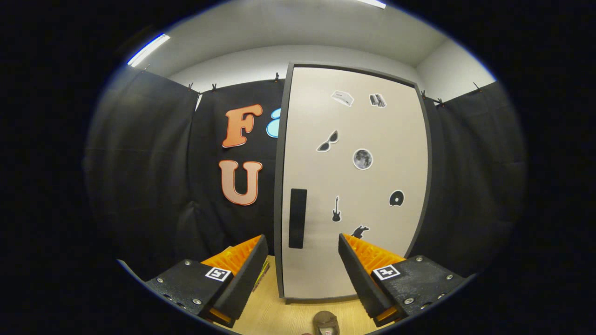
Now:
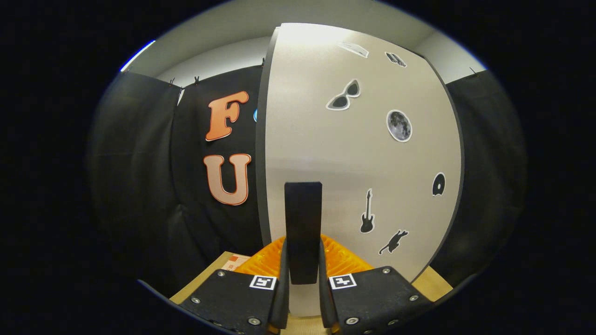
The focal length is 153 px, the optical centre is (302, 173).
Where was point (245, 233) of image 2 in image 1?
[249, 231]
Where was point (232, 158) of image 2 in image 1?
[245, 164]
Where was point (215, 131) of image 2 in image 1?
[231, 139]
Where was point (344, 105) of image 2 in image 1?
[327, 149]
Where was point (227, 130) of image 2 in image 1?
[243, 140]
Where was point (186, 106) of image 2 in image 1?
[204, 112]
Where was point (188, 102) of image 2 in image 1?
[206, 108]
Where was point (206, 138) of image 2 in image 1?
[223, 145]
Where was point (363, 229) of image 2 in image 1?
[334, 219]
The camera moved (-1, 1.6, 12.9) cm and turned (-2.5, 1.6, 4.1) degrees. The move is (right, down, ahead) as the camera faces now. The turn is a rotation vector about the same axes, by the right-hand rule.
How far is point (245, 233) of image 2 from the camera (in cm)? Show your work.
Same point in image 1: (249, 231)
Lens distortion: too large to triangulate
Depth ≈ 74.4 cm
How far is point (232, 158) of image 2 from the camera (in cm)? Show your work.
Same point in image 1: (245, 164)
Lens distortion: too large to triangulate
Depth ≈ 71.4 cm
